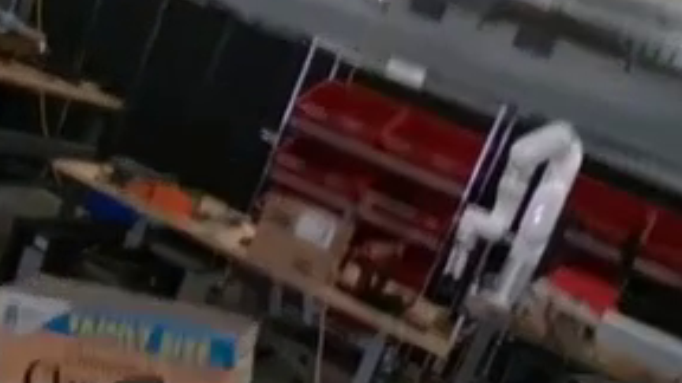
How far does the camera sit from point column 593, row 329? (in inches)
108.1
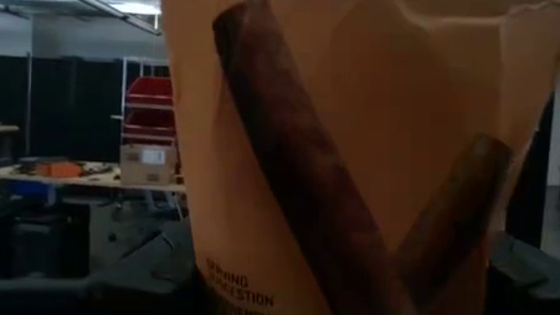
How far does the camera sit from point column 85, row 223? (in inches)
121.6
